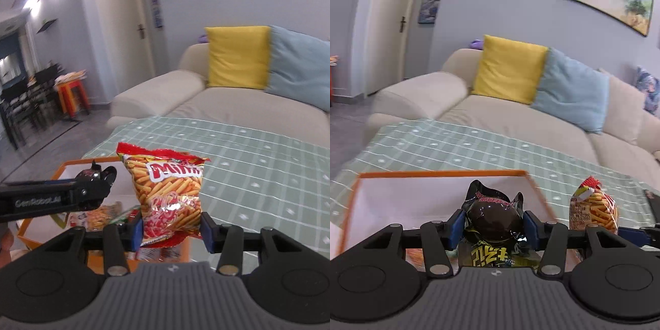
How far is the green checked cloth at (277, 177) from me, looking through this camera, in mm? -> 406 millimetres
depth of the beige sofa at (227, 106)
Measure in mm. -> 752 millimetres
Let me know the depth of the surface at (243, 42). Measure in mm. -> 828 millimetres
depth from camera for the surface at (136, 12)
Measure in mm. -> 2114 millimetres
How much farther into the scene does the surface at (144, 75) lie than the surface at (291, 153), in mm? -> 2233 millimetres
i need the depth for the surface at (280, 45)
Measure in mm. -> 691 millimetres
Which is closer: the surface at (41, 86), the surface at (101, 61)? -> The surface at (101, 61)
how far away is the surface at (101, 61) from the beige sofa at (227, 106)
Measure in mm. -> 1912 millimetres
